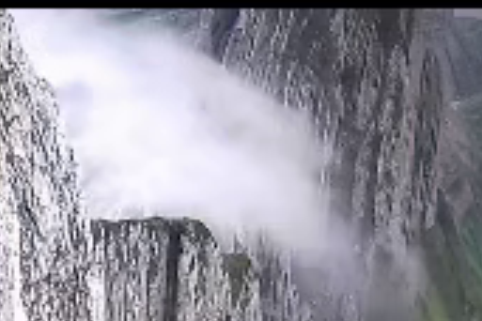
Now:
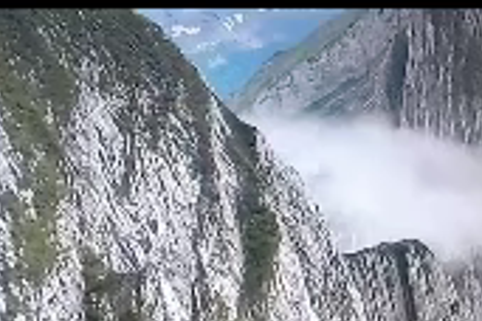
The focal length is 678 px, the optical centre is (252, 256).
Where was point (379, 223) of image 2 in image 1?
[167, 187]
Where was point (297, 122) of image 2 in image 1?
[102, 44]
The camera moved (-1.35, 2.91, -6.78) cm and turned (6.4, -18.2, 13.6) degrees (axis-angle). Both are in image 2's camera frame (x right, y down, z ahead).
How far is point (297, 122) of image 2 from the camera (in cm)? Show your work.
In image 1: (102, 44)
Lens distortion: small
Without the rotation = (102, 44) rotated by (-6.4, 18.2, -13.6) degrees = (285, 143)
Parallax in y = 143 - 122 = 21 px
Pixels from centre = 143 - 256 = -113 px
Depth = (focal length * move down - pixels from centre * move ahead) / parallax = (678 * 2.91 - (-113) * (-6.78)) / 21 = (1972.98 - 766.14) / 21 = 1206.84 / 21 = 57.5 cm
